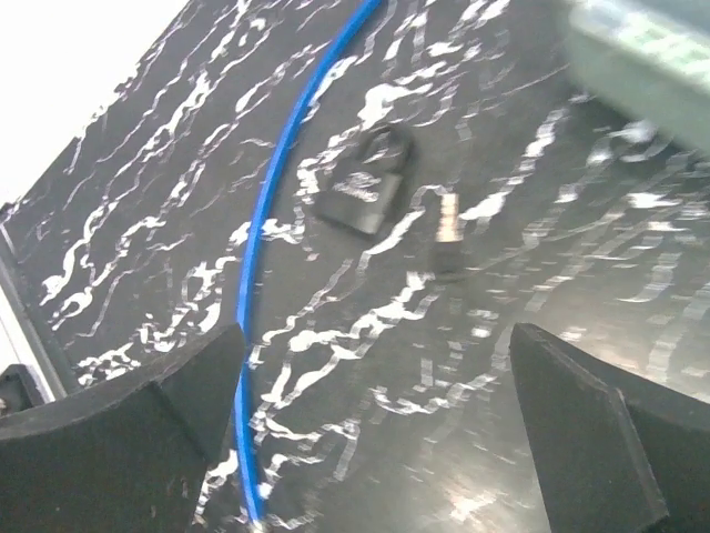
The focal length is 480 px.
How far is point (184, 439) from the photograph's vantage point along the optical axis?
0.11 m

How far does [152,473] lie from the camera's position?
0.304ft

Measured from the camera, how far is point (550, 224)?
1.012 feet

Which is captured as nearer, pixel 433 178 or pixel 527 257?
pixel 527 257

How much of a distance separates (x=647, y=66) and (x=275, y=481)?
0.34 metres

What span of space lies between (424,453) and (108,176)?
398mm

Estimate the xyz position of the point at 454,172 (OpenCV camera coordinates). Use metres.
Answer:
(0.072, -0.067, 0.343)

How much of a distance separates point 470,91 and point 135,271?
1.066 ft

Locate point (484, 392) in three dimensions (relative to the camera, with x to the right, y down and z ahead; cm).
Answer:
(8.3, 8.0, 30.2)

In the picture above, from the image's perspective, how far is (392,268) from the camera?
346 millimetres

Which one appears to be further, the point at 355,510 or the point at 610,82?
the point at 355,510

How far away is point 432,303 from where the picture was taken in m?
0.33

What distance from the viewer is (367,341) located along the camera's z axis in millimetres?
340

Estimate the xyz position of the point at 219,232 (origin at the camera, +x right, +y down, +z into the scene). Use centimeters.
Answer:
(-11.4, -2.9, 41.5)

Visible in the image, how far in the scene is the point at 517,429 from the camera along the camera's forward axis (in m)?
0.29

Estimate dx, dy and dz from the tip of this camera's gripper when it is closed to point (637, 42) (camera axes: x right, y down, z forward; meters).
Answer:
(0.123, -0.117, 0.053)

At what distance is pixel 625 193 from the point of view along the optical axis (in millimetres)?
295

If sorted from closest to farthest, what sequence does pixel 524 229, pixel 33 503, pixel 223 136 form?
pixel 33 503 → pixel 524 229 → pixel 223 136

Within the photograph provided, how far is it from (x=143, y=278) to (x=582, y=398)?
16.36 inches

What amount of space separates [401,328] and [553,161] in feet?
0.50

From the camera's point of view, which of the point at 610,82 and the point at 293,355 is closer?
the point at 610,82

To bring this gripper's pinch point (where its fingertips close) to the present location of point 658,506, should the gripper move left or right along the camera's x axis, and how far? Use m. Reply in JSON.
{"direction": "right", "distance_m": 0.044}

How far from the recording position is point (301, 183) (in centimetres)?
39.3

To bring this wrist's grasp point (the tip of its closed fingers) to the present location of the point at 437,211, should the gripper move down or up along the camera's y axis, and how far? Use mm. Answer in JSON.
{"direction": "up", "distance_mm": 58}

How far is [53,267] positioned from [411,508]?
0.41m

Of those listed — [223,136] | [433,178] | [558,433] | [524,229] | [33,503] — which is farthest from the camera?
[223,136]

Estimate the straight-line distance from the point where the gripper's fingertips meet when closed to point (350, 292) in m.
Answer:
0.20
